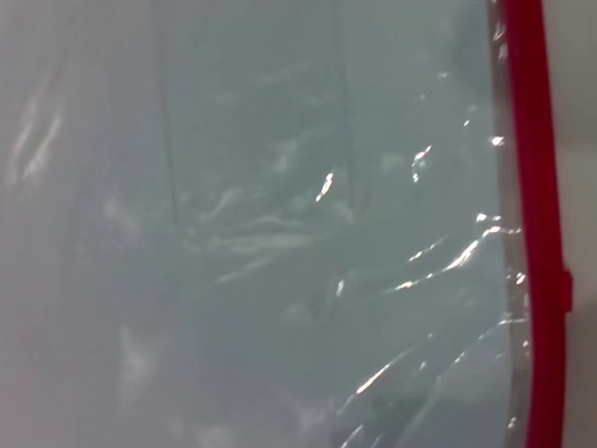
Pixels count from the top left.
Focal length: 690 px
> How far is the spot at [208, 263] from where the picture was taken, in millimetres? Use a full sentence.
The spot at [208, 263] appears at a camera distance of 224 mm.
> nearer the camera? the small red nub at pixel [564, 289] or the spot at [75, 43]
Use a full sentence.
Of the spot at [75, 43] and the small red nub at pixel [564, 289], the one nearer the lens is the small red nub at pixel [564, 289].
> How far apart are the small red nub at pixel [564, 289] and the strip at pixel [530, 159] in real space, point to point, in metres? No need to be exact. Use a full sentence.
The direct distance between the small red nub at pixel [564, 289] and the strip at pixel [530, 159] works out to 0.04 m.
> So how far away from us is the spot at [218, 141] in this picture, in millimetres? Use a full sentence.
The spot at [218, 141] appears at a camera distance of 222 mm.
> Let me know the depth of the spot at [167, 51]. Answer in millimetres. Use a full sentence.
The depth of the spot at [167, 51] is 226 mm.
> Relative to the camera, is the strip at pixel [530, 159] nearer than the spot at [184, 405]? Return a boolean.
True
